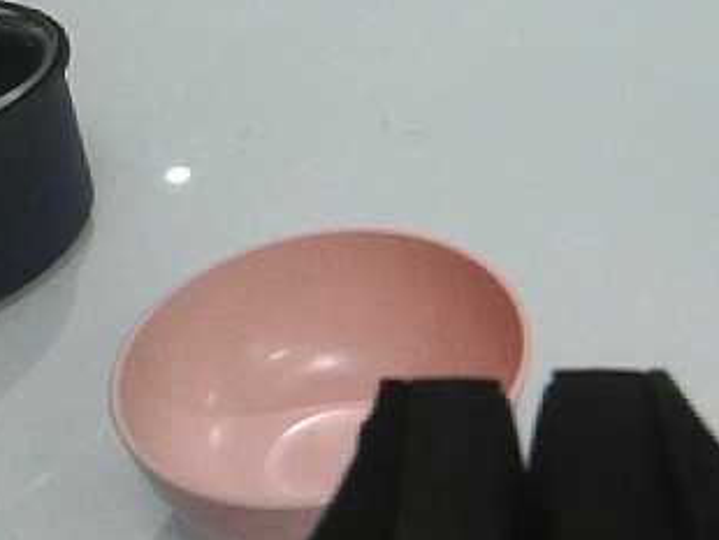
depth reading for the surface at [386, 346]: 17.3 in
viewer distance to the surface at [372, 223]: 21.2 in
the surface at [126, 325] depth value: 19.7 in
